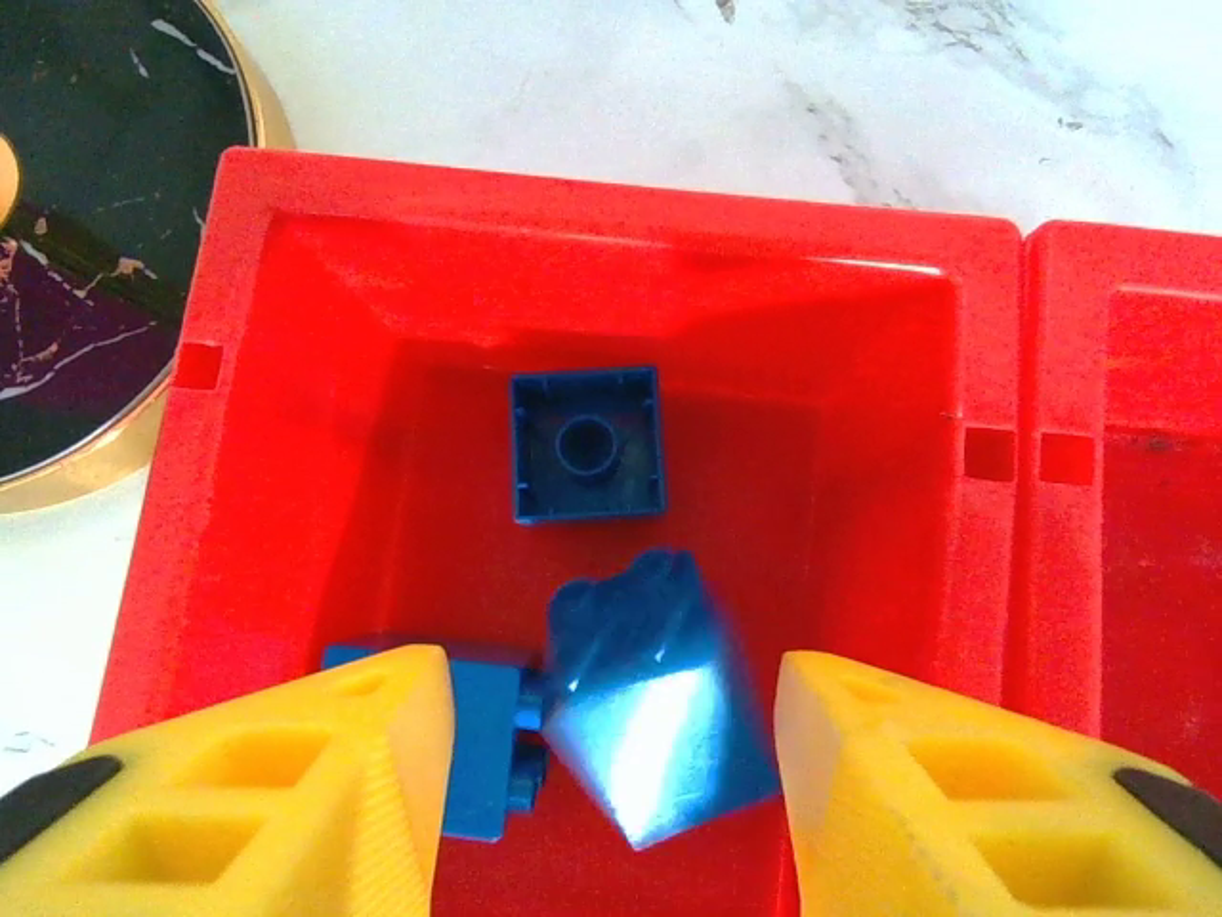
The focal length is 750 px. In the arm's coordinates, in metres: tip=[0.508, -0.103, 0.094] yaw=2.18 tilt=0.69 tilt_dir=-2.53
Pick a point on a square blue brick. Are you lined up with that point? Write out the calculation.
Square blue brick: pixel (585, 446)
Spot straight below the gripper: (619, 643)
Error right in the image ≈ -0.008 m
Error up in the image ≈ 0.043 m
Image right, in the arm's axes = (cos(yaw), sin(yaw)) = (cos(2.18), sin(2.18)) = (-0.572, 0.820)
Image up, in the arm's axes = (-sin(yaw), cos(yaw)) = (-0.820, -0.572)
Move = error right × image right + error up × image up = -0.008 × (-0.572, 0.820) + 0.043 × (-0.820, -0.572) = (-0.031, -0.031) m
New position = tip + move = (0.508, -0.103) + (-0.031, -0.031) = (0.477, -0.134) m
Length of the move = √((-0.031)² + (-0.031)²) = 0.044 m
Lined up (within 0.02 m)? 0.044 ≥ 0.02, so no
